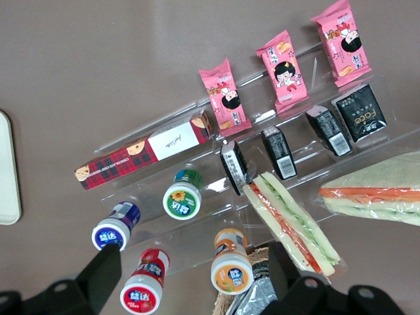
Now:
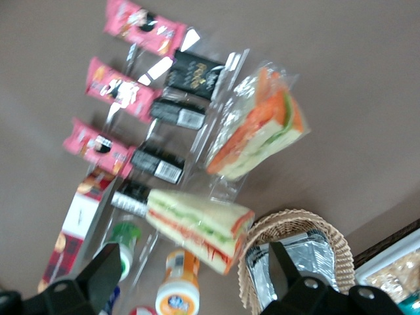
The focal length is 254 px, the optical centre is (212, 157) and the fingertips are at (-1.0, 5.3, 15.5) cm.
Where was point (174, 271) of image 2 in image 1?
[237, 247]
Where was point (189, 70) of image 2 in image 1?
[365, 108]
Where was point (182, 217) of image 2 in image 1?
[291, 214]
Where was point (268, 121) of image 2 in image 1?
out of view
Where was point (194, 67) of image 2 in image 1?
[368, 109]
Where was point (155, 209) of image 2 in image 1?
[263, 188]
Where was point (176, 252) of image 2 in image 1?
[237, 231]
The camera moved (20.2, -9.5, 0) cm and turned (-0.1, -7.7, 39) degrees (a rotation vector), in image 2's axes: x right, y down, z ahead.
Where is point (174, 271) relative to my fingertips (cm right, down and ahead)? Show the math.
In image 1: (237, 247)
Lens distortion: small
Corrected for the turn = (237, 247) rotated by (0.1, 7.7, -39) degrees = (323, 201)
Disparity in x = 323 − 174 = 149 px
Pixels from centre = 323 − 212 = 111 px
Depth = (focal length × move right − pixels from centre × move ahead) ÷ disparity = (254 × 20.2 − 111 × 0) ÷ 149 = (5130.8 − 0) ÷ 149 = 5130.8 ÷ 149 = 34.4 cm
Right of the camera ≈ -5.3 cm
Down from the camera ≈ 15.5 cm
Offset = (right, down, depth) − fingertips = (-5.3, 15.5, 34.4) − (-1.0, 5.3, 15.5) = (-4.3, 10.2, 18.9) cm
Between the fingers? no
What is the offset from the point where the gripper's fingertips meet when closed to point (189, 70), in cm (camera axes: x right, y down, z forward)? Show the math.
In image 1: (365, 108)
Lens distortion: small
Corrected for the turn = (365, 108) rotated by (0.1, 7.7, -39) degrees = (340, -1)
Disparity in x = 340 − 189 = 151 px
Pixels from centre = 340 − 212 = 128 px
Depth = (focal length × move right − pixels from centre × move ahead) ÷ disparity = (254 × 20.2 − 128 × 0) ÷ 151 = (5130.8 − 0) ÷ 151 = 5130.8 ÷ 151 = 34.0 cm
Right of the camera ≈ -3.1 cm
Down from the camera ≈ -11.8 cm
Offset = (right, down, depth) − fingertips = (-3.1, -11.8, 34.0) − (-1.0, 5.3, 15.5) = (-2.1, -17.1, 18.5) cm
Between the fingers? no
